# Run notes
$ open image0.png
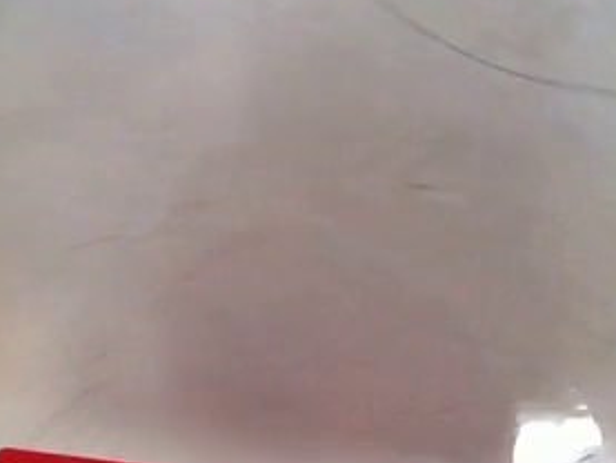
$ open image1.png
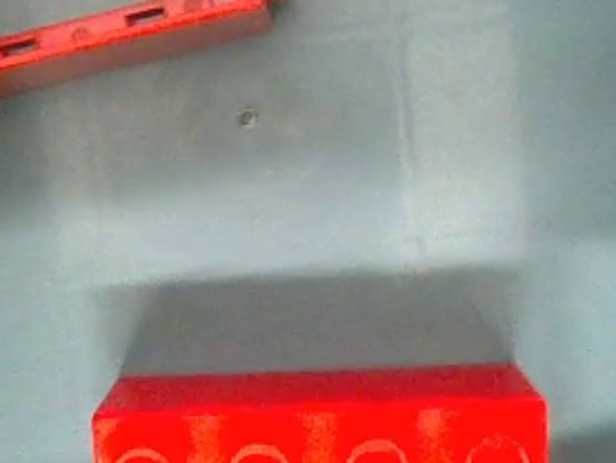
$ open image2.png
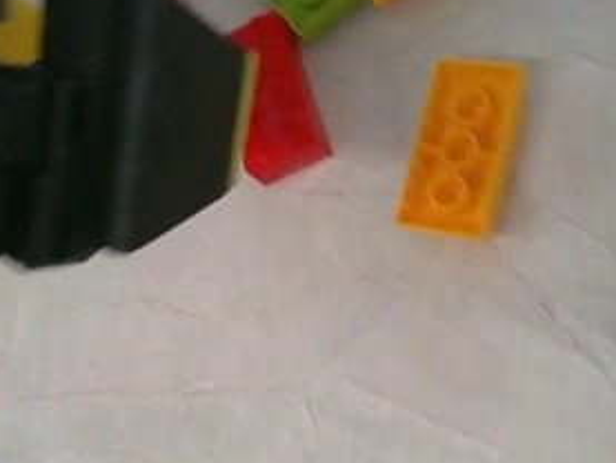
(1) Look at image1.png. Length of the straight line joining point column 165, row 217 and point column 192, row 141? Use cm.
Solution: roughly 1.3 cm
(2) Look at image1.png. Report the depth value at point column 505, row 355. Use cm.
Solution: roughly 14.1 cm
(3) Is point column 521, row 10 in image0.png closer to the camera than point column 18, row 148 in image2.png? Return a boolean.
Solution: true
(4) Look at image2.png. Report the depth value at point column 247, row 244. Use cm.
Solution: roughly 35.6 cm
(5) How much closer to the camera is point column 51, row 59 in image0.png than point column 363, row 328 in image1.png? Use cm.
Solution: 2.5 cm
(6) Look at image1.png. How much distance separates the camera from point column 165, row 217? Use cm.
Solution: roughly 13.8 cm
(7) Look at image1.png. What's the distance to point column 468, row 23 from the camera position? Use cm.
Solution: roughly 13.3 cm
